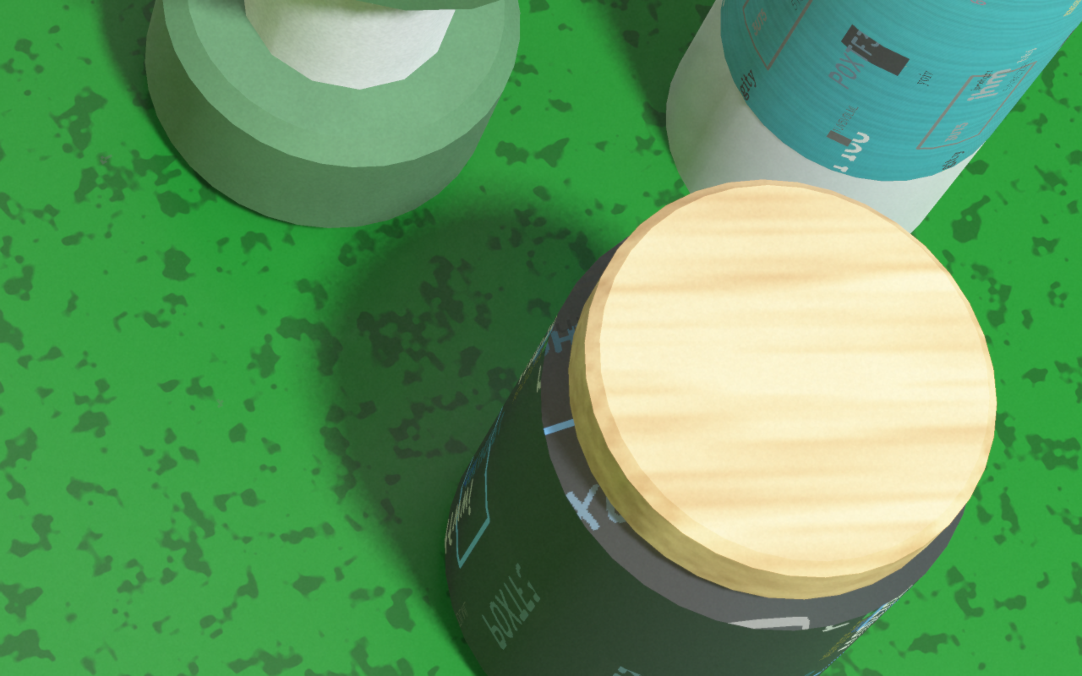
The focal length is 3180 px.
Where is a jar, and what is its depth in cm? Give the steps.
Pixel: (725, 447)
Edges: (533, 355), (916, 581)
Apparent size = √((916 - 533)² + (581 - 355)²) = 445 px
Physical size ≈ 7.4 cm
Distance from the camera = focal length · physical size / apparent size = 3180 · 7.4 / 445 = 52.9 cm
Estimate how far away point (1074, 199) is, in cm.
66.9
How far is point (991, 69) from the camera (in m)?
0.573
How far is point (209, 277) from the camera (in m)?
0.615
